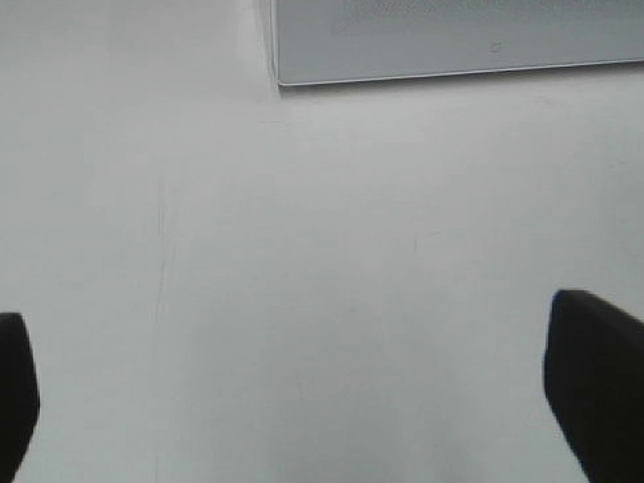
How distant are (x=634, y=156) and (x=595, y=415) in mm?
451

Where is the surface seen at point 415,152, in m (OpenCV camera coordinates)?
(0.073, -0.069, 0.509)

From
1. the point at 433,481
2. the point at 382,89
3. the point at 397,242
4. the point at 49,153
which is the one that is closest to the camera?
the point at 433,481

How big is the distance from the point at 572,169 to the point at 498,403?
0.659ft

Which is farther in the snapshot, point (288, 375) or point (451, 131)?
point (451, 131)

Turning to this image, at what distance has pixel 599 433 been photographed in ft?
0.362

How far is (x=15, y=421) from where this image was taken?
0.371ft

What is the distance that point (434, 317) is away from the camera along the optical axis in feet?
1.394

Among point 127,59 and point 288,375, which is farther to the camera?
point 127,59

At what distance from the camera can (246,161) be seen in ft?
1.654

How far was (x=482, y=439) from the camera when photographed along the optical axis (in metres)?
0.380

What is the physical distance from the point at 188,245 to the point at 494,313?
0.208 metres

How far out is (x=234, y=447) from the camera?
0.374 m

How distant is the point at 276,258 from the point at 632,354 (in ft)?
1.178

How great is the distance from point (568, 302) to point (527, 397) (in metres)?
0.299

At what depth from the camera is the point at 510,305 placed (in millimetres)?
430

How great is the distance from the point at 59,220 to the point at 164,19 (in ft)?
0.825

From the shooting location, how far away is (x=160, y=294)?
0.432 m

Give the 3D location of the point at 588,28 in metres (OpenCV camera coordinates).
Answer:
(0.211, -0.169, 0.522)

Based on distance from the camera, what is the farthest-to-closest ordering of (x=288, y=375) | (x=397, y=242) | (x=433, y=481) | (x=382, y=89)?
(x=382, y=89) → (x=397, y=242) → (x=288, y=375) → (x=433, y=481)

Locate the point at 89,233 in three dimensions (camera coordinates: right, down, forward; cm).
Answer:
(-16.4, -0.6, 46.1)

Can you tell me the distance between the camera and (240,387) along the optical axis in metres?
0.395
